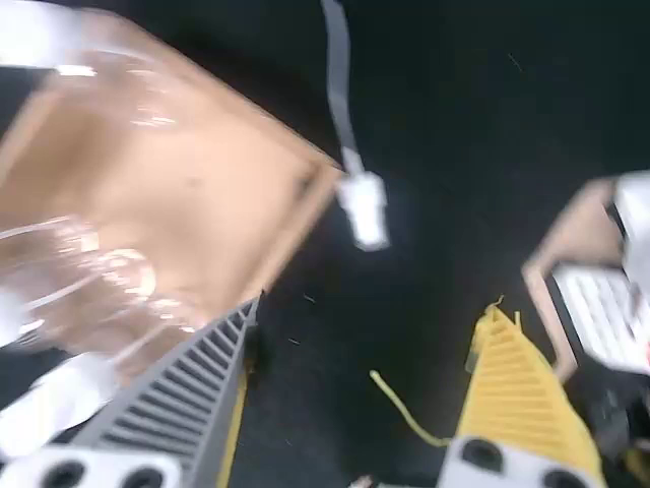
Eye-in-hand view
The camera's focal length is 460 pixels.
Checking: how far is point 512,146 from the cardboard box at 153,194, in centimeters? 23.1 centimeters
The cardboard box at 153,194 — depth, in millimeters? The cardboard box at 153,194 sits about 308 millimeters away.
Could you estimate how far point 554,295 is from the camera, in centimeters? 28.4 centimeters from the camera.
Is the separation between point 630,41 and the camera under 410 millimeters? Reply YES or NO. YES
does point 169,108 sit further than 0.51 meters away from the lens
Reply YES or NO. NO
